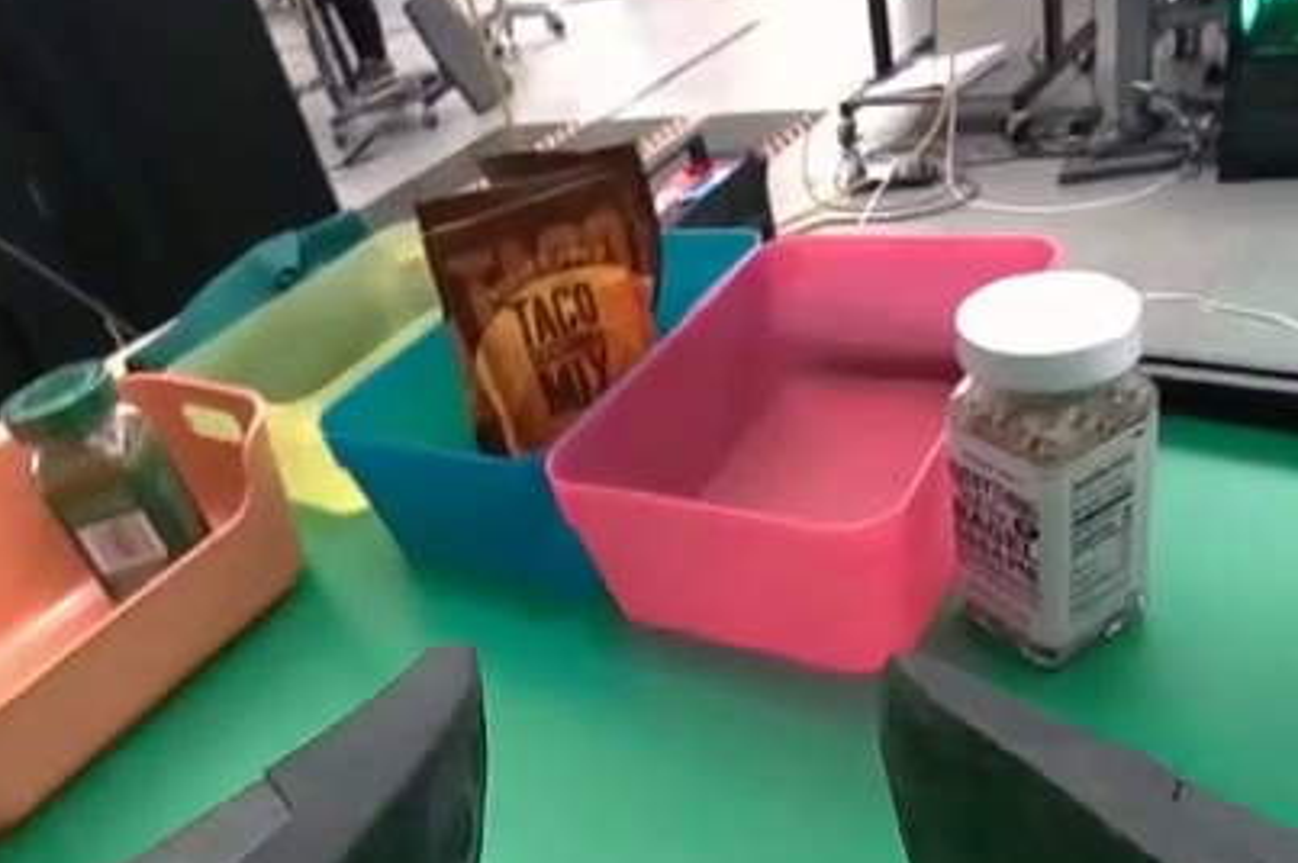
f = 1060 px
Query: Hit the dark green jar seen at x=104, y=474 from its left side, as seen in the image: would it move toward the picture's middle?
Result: yes
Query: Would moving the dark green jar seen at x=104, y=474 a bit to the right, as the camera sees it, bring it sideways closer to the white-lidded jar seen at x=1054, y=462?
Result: yes
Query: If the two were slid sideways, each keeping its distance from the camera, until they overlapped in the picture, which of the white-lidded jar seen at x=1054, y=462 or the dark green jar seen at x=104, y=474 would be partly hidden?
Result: the dark green jar
